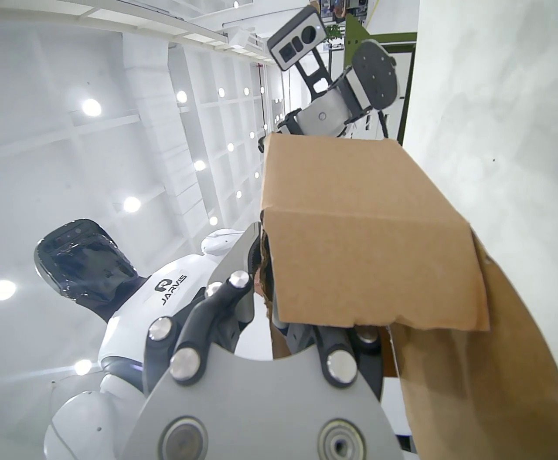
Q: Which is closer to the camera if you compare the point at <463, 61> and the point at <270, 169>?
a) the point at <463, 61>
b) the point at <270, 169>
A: b) the point at <270, 169>
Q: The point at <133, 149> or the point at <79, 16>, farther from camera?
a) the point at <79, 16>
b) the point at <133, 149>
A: b) the point at <133, 149>
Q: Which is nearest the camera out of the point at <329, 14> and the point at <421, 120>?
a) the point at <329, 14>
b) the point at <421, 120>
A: b) the point at <421, 120>
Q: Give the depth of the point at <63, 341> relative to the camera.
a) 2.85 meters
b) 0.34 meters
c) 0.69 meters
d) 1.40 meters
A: a) 2.85 meters
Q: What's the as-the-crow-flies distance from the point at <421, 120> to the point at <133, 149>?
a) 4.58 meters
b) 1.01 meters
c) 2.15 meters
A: a) 4.58 meters
